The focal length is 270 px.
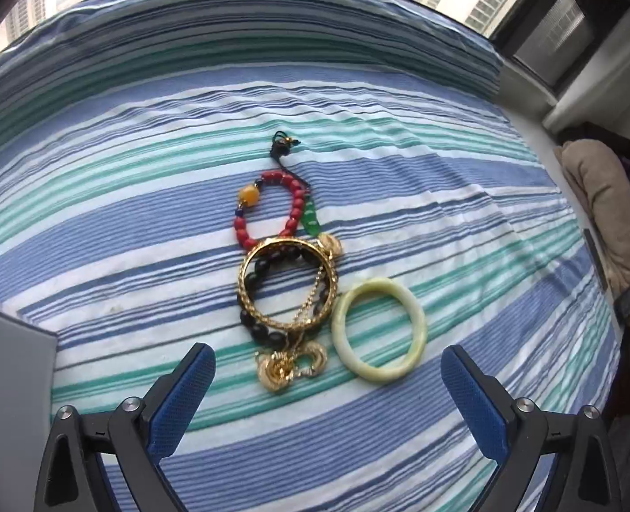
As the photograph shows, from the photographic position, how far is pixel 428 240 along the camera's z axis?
244mm

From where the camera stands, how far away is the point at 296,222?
0.210m

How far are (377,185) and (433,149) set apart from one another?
5.07 inches

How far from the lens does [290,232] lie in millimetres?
205

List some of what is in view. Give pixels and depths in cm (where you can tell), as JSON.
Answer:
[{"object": "red bead bracelet", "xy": [270, 213]}, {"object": "pale green jade bangle", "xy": [378, 330]}, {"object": "striped cloth", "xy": [108, 224], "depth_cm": 17.6}, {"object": "gold bangle", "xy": [288, 284]}, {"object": "gold chain", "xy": [290, 365]}, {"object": "folded beige cloth", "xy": [603, 210]}]

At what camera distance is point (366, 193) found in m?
0.248

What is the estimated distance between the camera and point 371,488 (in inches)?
5.62

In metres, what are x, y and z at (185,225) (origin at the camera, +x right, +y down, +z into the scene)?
(-0.100, -0.025, 0.193)

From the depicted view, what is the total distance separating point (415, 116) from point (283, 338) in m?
0.342

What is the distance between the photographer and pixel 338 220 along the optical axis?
0.225 meters

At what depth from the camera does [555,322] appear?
0.256m

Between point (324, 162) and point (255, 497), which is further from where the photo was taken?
point (324, 162)

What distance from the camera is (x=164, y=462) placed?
0.121 metres

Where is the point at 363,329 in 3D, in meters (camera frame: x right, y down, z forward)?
(0.036, 0.054, 0.194)

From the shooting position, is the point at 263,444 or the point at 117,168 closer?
the point at 263,444

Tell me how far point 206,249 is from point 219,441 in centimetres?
13.5

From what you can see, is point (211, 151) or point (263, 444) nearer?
point (263, 444)

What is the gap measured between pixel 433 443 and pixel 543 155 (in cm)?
72.6
